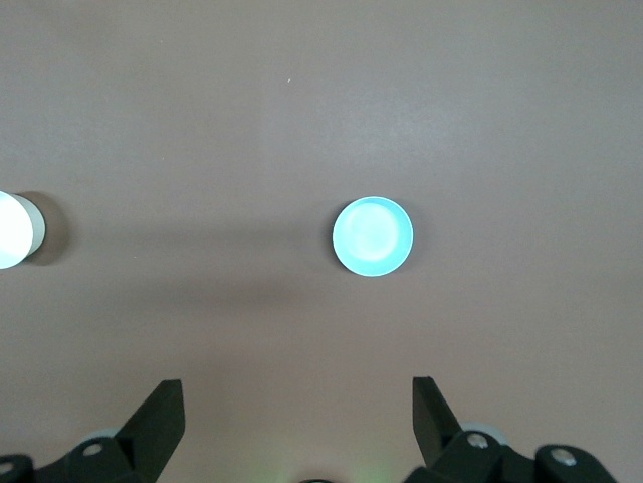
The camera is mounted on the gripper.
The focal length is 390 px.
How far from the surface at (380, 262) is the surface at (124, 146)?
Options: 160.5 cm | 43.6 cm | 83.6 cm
43.6 cm

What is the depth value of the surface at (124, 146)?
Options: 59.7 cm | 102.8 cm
59.7 cm

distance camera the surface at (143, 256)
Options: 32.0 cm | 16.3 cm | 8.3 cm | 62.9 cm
62.9 cm

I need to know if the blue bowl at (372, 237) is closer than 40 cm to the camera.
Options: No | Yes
No

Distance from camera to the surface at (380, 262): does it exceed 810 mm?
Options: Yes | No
No

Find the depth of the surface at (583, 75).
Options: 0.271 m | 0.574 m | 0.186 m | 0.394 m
0.574 m

